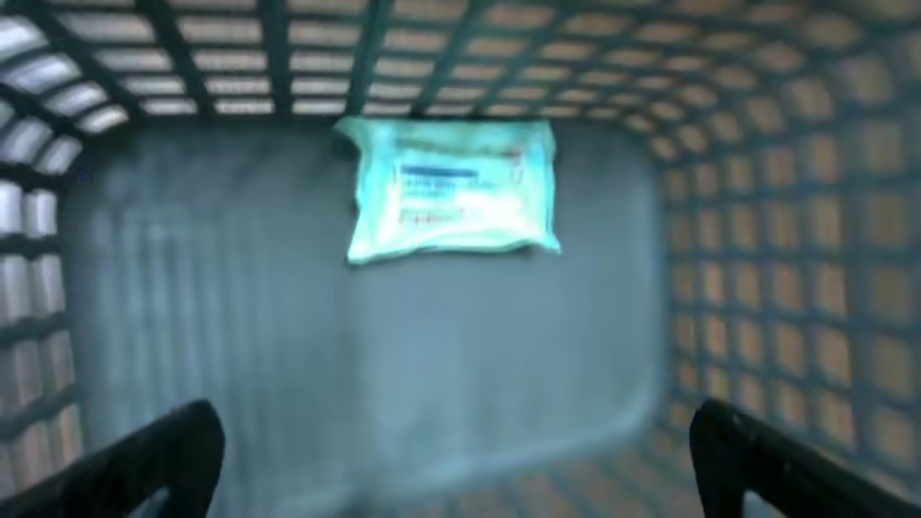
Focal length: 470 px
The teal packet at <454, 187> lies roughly 18.7 cm from the fingertips.
